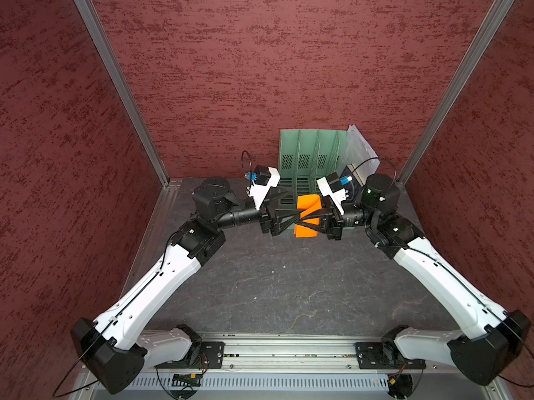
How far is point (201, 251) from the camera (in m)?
0.48
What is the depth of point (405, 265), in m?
0.50
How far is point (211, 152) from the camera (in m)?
1.15
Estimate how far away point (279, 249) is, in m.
1.00
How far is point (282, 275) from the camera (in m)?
0.92
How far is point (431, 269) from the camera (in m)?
0.46
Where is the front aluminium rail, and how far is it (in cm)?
(246, 354), 77.0 cm
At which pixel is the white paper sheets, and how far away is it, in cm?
(359, 154), 98.5 cm
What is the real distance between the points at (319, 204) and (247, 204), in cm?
16.0
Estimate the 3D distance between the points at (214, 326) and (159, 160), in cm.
77.5
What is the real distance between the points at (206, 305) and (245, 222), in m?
0.47
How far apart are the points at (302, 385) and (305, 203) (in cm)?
54.5
